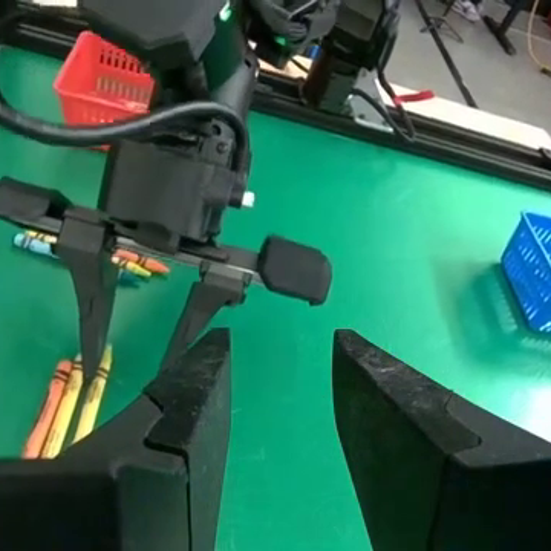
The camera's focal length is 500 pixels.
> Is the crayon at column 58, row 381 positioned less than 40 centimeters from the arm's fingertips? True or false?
true
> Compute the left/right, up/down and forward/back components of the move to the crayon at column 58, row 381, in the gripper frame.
left by 11.8 centimeters, down by 10.5 centimeters, forward by 15.0 centimeters
